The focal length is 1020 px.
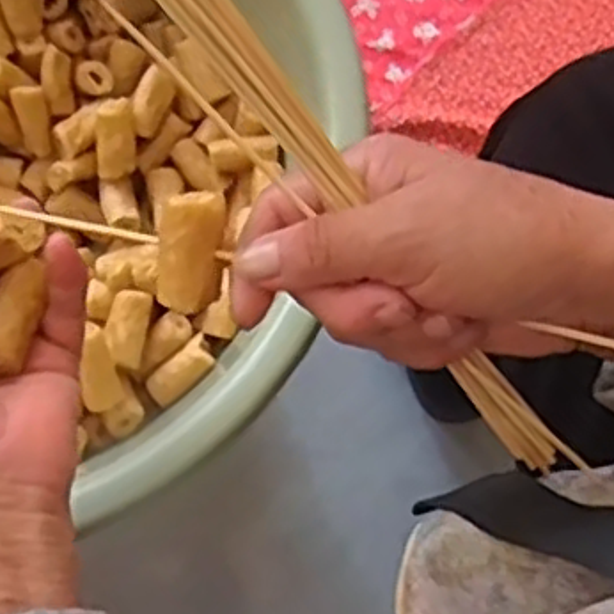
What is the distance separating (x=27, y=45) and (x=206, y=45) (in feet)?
1.033

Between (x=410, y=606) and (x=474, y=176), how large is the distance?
16.0 cm

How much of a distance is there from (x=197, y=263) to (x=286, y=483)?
1.676 ft

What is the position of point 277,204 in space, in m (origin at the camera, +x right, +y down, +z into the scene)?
(-0.010, -0.034, 0.340)

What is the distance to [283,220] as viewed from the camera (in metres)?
0.342

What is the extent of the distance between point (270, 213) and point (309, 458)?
506 millimetres

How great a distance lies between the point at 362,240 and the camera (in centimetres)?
31.1

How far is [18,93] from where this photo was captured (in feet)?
1.854

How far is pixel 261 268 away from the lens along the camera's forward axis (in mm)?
331

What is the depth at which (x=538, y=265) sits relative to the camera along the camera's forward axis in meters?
0.305

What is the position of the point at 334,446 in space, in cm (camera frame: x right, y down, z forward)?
(2.2, 11.0, 82.5)

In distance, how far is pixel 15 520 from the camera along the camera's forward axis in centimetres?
32.9

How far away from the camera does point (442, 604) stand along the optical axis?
375mm

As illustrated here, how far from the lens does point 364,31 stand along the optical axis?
927 millimetres

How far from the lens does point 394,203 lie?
0.310 metres

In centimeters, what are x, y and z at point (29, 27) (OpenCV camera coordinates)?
(-15.8, -16.0, 57.5)
